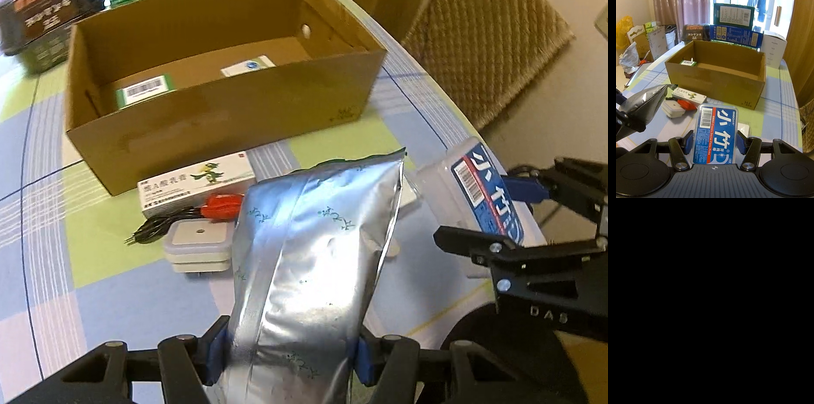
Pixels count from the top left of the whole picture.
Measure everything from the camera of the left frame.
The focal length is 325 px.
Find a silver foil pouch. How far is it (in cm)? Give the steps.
Pixel: (314, 271)
Edge pixels: (232, 249), (371, 298)
Size in pixels = √((371 − 232)² + (298 − 249)²) = 147 px
Physical size ≈ 5.8 cm
Distance from the camera = focal length × physical size / size in pixels = 325 × 5.8 / 147 = 12.8 cm
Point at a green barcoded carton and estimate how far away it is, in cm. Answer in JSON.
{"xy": [144, 92], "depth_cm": 25.0}
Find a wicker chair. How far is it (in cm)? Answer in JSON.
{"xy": [488, 50], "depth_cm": 64.5}
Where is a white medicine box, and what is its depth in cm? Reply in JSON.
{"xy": [201, 187], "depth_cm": 32.3}
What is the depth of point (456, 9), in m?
0.658
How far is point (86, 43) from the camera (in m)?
0.298
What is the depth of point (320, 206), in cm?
12.4
